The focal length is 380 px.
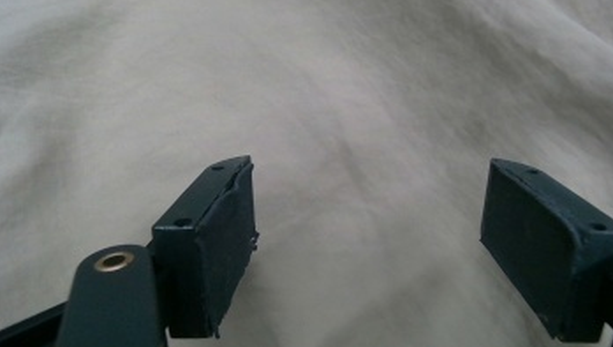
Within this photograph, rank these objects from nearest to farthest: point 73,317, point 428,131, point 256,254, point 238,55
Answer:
point 73,317 → point 256,254 → point 428,131 → point 238,55

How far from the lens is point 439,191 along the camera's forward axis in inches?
5.08

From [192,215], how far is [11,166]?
0.335ft

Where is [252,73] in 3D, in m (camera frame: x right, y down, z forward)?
(-0.022, -0.041, 0.157)

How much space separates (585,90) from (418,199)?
8.1cm

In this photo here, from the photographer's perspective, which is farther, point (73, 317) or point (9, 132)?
point (9, 132)

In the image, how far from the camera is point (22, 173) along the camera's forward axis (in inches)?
5.29

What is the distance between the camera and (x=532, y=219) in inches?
3.00

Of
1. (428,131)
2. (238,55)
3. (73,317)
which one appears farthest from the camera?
(238,55)

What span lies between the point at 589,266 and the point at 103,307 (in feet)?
0.260

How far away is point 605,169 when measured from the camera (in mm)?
131

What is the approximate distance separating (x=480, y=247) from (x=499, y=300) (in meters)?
0.017

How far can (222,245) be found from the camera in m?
0.078

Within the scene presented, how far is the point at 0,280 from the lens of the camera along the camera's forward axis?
4.62 inches

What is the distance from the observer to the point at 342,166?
134 millimetres

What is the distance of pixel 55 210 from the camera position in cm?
12.8

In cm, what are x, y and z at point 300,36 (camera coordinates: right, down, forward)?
(-0.3, -6.1, 16.7)

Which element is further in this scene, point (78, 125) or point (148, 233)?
point (78, 125)

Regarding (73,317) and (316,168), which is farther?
(316,168)

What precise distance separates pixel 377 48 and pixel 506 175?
96 mm

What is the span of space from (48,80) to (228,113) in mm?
73

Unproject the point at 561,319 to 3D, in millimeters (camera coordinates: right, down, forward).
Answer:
(47, 27, 68)

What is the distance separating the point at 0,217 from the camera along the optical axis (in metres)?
0.127
